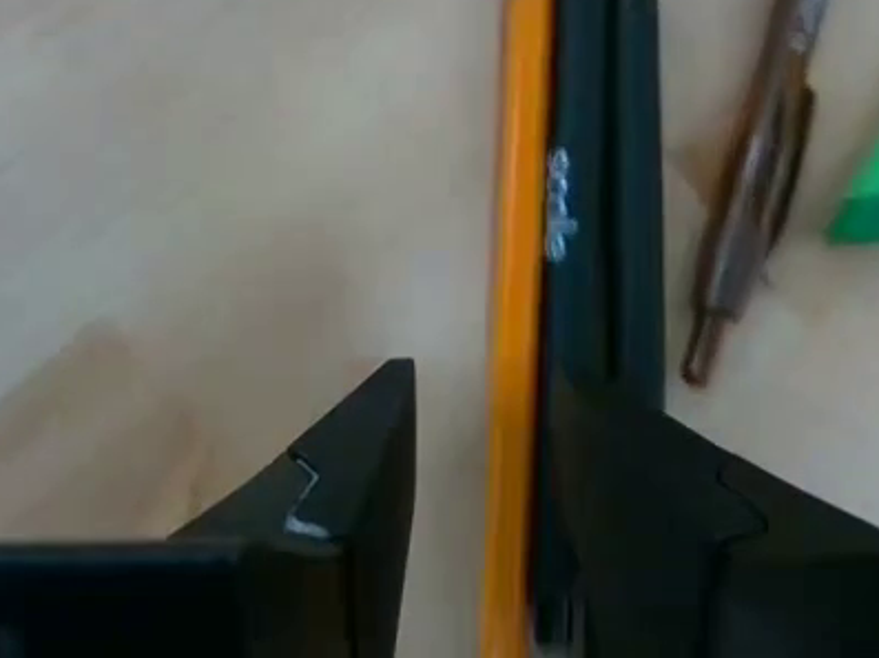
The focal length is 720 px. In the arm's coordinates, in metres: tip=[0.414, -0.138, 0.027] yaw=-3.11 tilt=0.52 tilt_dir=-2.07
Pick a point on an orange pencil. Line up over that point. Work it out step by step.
Orange pencil: pixel (519, 193)
Where the gripper would land: (458, 386)
Offset right in the picture ~ 0.008 m
Offset up in the picture ~ 0.033 m
Picture right, in the arm's axes = (cos(yaw), sin(yaw)) = (cos(-3.11), sin(-3.11)) = (-1.000, -0.032)
Picture up, in the arm's axes = (-sin(yaw), cos(yaw)) = (0.032, -1.000)
Move = offset right * picture right + offset up * picture up = 0.008 * (-1.000, -0.032) + 0.033 * (0.032, -1.000) = (-0.007, -0.033) m
New position = tip + move = (0.414, -0.138) + (-0.007, -0.033) = (0.407, -0.171) m
Length of the move = sqrt((-0.007)**2 + (-0.033)**2) = 0.034 m
Lined up before moving (within 0.02 m)? 0.034 >= 0.02, so no
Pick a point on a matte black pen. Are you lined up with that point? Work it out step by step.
Matte black pen: pixel (590, 173)
Where the gripper would land: (458, 386)
Offset right in the picture ~ 0.021 m
Offset up in the picture ~ 0.036 m
Picture right, in the arm's axes = (cos(yaw), sin(yaw)) = (cos(-3.11), sin(-3.11)) = (-1.000, -0.032)
Picture up, in the arm's axes = (-sin(yaw), cos(yaw)) = (0.032, -1.000)
Move = offset right * picture right + offset up * picture up = 0.021 * (-1.000, -0.032) + 0.036 * (0.032, -1.000) = (-0.020, -0.037) m
New position = tip + move = (0.414, -0.138) + (-0.020, -0.037) = (0.394, -0.175) m
Length of the move = sqrt((-0.020)**2 + (-0.037)**2) = 0.042 m
Lined up (within 0.02 m)? 0.042 >= 0.02, so no
